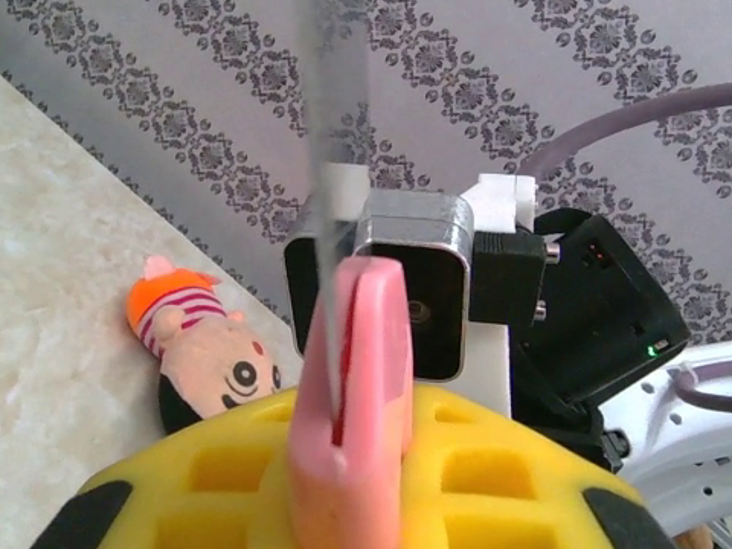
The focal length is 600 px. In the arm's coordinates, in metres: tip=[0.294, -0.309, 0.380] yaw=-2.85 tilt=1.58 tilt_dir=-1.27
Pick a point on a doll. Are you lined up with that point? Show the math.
Doll: at (199, 340)
Where the gripper would land if it went straight down: below the image
Gap right in the image ≈ 0.059 m
Gap up in the image ≈ 0.332 m
Image right, in the arm's axes = (cos(yaw), sin(yaw)) = (cos(-2.85), sin(-2.85)) = (-0.958, -0.287)
Image up, in the arm's axes = (-sin(yaw), cos(yaw)) = (0.287, -0.958)
Move = gap right × image right + gap up × image up = 0.059 × (-0.958, -0.287) + 0.332 × (0.287, -0.958) = (0.039, -0.335) m
New position = tip + move = (0.294, -0.309) + (0.039, -0.335) = (0.333, -0.644) m
Distance to move = √(0.039² + (-0.335)²) = 0.337 m
Lined up (within 0.02 m)? 0.337 ≥ 0.02, so no
